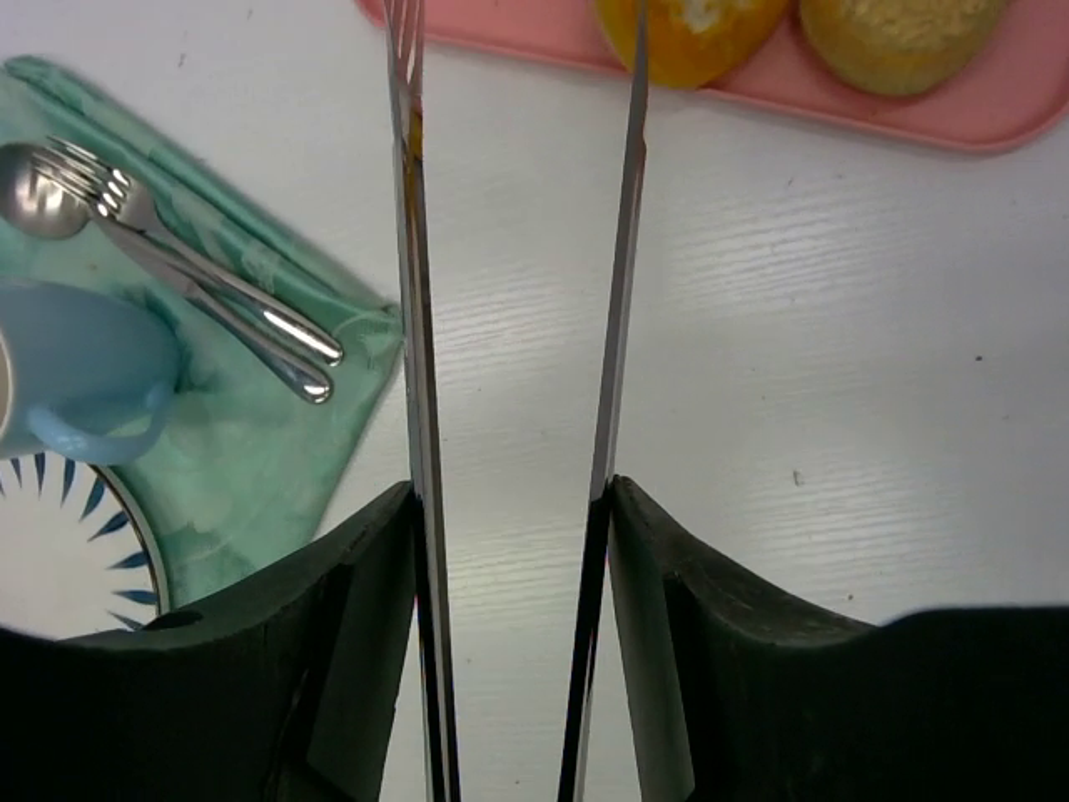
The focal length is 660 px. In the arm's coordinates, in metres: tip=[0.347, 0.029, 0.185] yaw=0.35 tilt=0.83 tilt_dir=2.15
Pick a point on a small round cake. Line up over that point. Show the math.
Small round cake: at (886, 45)
Where the gripper would land: (611, 423)
Offset right in the image ≈ 0.103 m
Offset up in the image ≈ 0.136 m
Image right, in the arm's axes = (cos(yaw), sin(yaw)) = (cos(0.35), sin(0.35)) = (0.939, 0.343)
Image up, in the arm's axes = (-sin(yaw), cos(yaw)) = (-0.343, 0.939)
Move = offset right × image right + offset up × image up = 0.103 × (0.939, 0.343) + 0.136 × (-0.343, 0.939) = (0.050, 0.163) m
New position = tip + move = (0.347, 0.029) + (0.050, 0.163) = (0.397, 0.192) m
Distance to move = √(0.050² + 0.163²) = 0.170 m
Lined up to begin with (within 0.02 m)? 0.170 ≥ 0.02, so no
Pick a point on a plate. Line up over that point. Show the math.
Plate: at (79, 555)
Where the gripper would land: (611, 423)
Offset right in the image ≈ -0.314 m
Offset up in the image ≈ -0.080 m
Image right, in the arm's axes = (cos(yaw), sin(yaw)) = (cos(0.35), sin(0.35)) = (0.939, 0.343)
Image up, in the arm's axes = (-sin(yaw), cos(yaw)) = (-0.343, 0.939)
Move = offset right × image right + offset up × image up = -0.314 × (0.939, 0.343) + (-0.080) × (-0.343, 0.939) = (-0.267, -0.183) m
New position = tip + move = (0.347, 0.029) + (-0.267, -0.183) = (0.080, -0.154) m
Distance to move = √((-0.267)² + (-0.183)²) = 0.324 m
Lined up to begin with (within 0.02 m)? 0.324 ≥ 0.02, so no
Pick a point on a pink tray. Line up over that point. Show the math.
Pink tray: at (1011, 92)
Where the gripper would land: (611, 423)
Offset right in the image ≈ 0.154 m
Offset up in the image ≈ 0.128 m
Image right, in the arm's axes = (cos(yaw), sin(yaw)) = (cos(0.35), sin(0.35)) = (0.939, 0.343)
Image up, in the arm's axes = (-sin(yaw), cos(yaw)) = (-0.343, 0.939)
Move = offset right × image right + offset up × image up = 0.154 × (0.939, 0.343) + 0.128 × (-0.343, 0.939) = (0.101, 0.173) m
New position = tip + move = (0.347, 0.029) + (0.101, 0.173) = (0.448, 0.202) m
Distance to move = √(0.101² + 0.173²) = 0.200 m
Lined up to begin with (within 0.02 m)? 0.200 ≥ 0.02, so no
